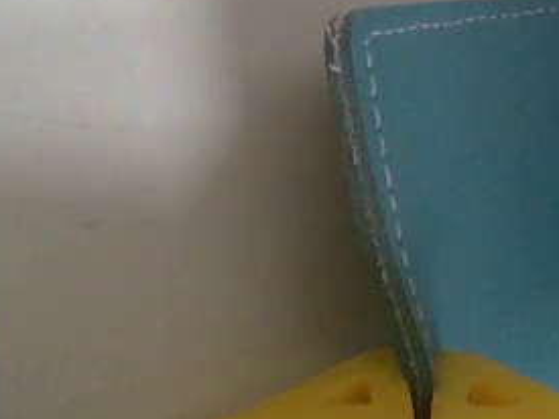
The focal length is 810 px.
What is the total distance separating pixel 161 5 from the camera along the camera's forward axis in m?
0.088

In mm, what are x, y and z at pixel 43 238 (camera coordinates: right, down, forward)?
(-23, 3, 85)

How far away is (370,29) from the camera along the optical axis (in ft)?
0.282

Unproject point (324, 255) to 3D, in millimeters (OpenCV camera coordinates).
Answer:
(6, 5, 100)

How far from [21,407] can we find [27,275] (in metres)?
0.013

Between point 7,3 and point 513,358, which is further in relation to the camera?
point 513,358

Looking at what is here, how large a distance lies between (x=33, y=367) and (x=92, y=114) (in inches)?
1.00

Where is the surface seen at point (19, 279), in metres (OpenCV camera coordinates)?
(-0.025, 0.006, 0.084)

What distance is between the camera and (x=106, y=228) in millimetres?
88

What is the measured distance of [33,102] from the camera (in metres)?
0.083

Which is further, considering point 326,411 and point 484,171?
point 484,171

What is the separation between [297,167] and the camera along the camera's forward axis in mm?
98

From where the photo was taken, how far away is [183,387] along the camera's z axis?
0.093 metres

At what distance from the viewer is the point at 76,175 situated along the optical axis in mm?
86

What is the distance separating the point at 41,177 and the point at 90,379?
21 millimetres

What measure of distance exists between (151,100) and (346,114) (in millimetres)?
21

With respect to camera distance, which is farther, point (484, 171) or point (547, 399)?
point (484, 171)

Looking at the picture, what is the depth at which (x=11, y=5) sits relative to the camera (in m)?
0.081

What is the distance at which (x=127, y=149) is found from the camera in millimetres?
88

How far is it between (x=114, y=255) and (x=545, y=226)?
5.7 centimetres
